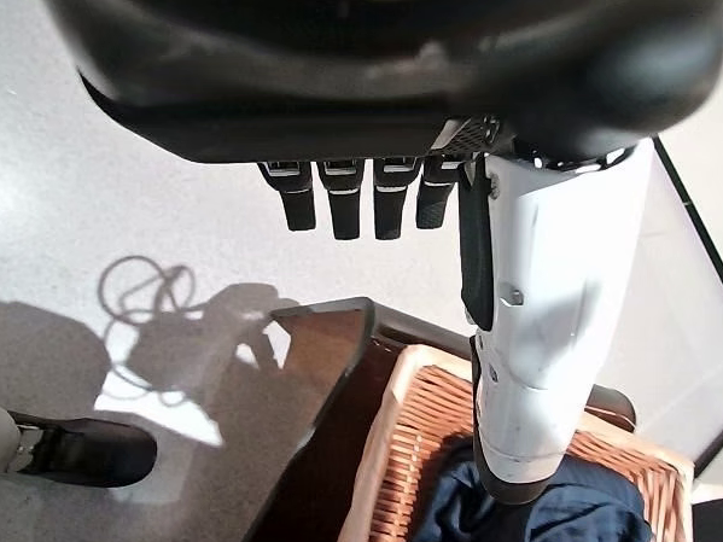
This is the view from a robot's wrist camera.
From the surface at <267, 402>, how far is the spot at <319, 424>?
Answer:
280 millimeters
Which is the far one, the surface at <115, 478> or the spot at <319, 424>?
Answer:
The surface at <115, 478>
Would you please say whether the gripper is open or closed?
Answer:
The gripper looks open, with its black fingers extended and nothing visibly held in them.
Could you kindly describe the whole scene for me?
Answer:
A black robotic hand with several fingers reaches in from the top of the view, and a white and black robot limb extends downward on the right. Below are a woven basket with dark fabric inside and a dark brown wooden-looking surface beside it. Sunlight casts shadows, including some looping ones, across the pale grey floor.
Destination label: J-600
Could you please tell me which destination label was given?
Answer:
It is J-600.
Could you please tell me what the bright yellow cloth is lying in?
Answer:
The cloth is actually dark blue rather than yellow, and it is lying in a wicker basket.
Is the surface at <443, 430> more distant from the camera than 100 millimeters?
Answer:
Yes
